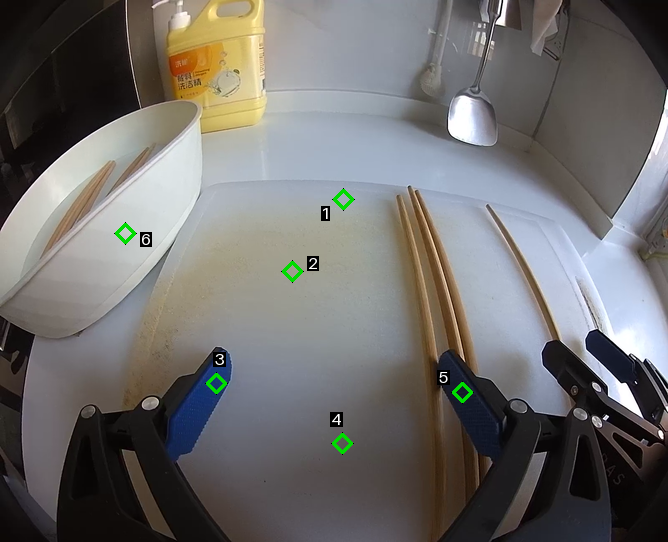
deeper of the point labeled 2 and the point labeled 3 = The point labeled 2.
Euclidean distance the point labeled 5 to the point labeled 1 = 0.16 meters.
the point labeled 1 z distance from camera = 0.19 meters.
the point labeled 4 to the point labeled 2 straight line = 0.10 meters.
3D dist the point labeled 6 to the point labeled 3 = 0.10 meters.
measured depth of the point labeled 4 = 0.10 meters.
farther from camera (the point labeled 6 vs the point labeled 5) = The point labeled 6.
